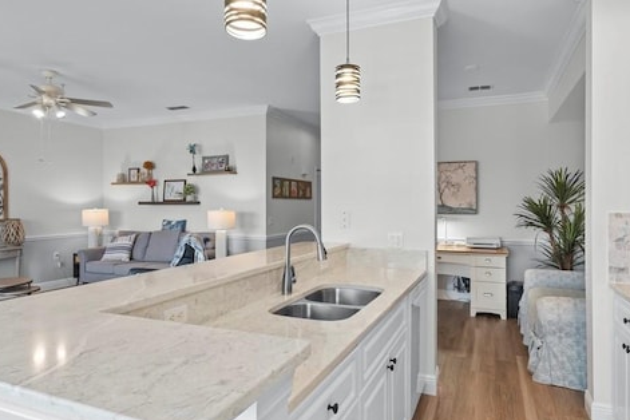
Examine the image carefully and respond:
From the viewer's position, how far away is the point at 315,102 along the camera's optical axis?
5.85 m

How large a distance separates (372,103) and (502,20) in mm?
1218

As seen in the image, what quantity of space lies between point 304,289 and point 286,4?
6.53 ft

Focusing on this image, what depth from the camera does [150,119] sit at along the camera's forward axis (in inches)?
279

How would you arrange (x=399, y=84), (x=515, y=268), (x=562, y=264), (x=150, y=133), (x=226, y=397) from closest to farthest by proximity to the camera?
(x=226, y=397) → (x=399, y=84) → (x=562, y=264) → (x=515, y=268) → (x=150, y=133)

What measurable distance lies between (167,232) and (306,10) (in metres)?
4.22

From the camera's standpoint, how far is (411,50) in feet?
9.83

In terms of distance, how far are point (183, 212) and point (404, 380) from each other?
17.8 ft

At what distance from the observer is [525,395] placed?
291cm

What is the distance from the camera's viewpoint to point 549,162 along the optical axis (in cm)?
510

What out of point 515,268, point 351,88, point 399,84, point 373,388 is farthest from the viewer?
point 515,268

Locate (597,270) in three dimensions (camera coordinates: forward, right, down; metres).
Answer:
(2.52, 1.71, 0.37)

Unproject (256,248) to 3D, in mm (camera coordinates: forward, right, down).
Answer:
(6422, -887, 578)

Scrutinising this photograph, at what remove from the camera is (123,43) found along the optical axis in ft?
12.4

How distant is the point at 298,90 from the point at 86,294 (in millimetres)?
4258

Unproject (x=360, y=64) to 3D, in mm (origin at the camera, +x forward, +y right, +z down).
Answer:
(3165, 344, -1090)

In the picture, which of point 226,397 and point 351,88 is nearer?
point 226,397

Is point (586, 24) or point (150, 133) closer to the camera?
point (586, 24)

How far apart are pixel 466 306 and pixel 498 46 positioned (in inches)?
124

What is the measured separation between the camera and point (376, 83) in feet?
10.2

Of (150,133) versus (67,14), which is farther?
(150,133)

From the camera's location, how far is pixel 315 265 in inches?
105

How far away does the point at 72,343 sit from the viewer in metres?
0.94
